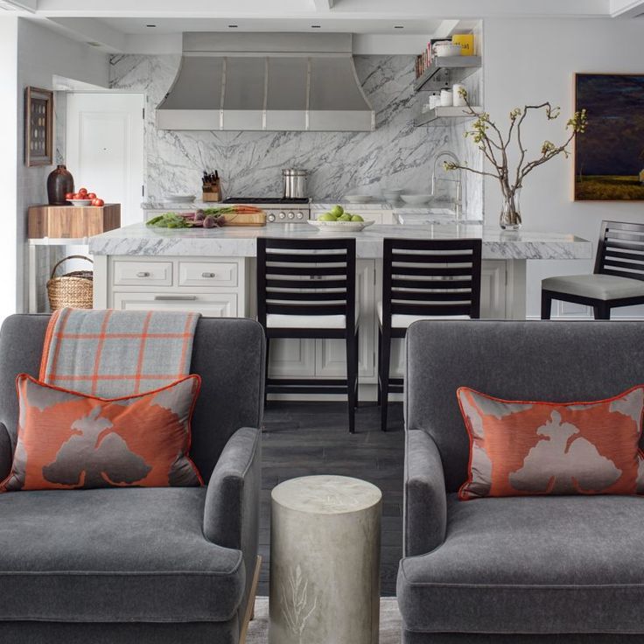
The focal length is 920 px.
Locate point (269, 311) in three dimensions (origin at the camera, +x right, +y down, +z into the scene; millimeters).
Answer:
(-256, -49, 4461)

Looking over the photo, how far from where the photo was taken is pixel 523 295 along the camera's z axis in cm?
474

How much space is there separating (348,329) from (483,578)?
260 centimetres

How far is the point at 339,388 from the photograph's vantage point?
15.3 ft

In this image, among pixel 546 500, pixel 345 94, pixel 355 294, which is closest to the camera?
pixel 546 500

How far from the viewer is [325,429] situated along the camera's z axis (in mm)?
4539

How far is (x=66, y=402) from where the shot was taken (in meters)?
2.36

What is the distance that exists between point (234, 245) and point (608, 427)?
266cm

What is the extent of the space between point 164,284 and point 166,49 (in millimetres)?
4707

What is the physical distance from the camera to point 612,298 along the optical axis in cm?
493

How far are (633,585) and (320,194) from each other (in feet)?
23.7

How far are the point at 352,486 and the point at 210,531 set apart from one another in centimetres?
42

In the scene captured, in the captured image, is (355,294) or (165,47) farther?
(165,47)

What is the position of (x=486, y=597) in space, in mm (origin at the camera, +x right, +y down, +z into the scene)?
(338, 567, 1902)

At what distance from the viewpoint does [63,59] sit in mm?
7812

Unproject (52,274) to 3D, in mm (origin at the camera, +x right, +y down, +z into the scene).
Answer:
(-2298, -406, 7855)

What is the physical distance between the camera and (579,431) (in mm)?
2316

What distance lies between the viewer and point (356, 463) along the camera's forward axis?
399cm

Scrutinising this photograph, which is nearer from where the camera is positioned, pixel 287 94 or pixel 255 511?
pixel 255 511

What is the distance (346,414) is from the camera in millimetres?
4840

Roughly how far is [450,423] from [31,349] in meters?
1.17

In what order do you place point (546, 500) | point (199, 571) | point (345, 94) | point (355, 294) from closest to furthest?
point (199, 571) → point (546, 500) → point (355, 294) → point (345, 94)

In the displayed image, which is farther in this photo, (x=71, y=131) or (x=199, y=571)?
(x=71, y=131)
